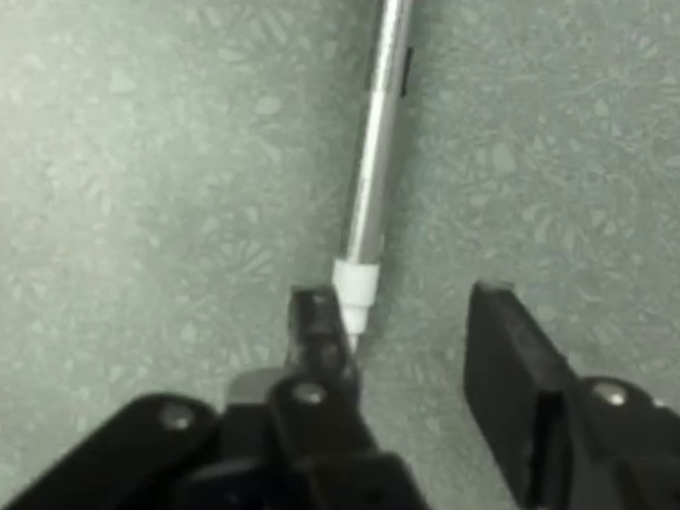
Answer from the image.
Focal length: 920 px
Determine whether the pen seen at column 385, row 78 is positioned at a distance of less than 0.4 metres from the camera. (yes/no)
Yes
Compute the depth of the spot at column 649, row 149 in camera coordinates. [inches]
9.4
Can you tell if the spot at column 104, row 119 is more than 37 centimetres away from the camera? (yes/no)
No
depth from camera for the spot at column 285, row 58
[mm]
222
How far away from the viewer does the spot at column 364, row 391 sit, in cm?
24.2
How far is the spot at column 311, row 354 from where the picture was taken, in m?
0.143
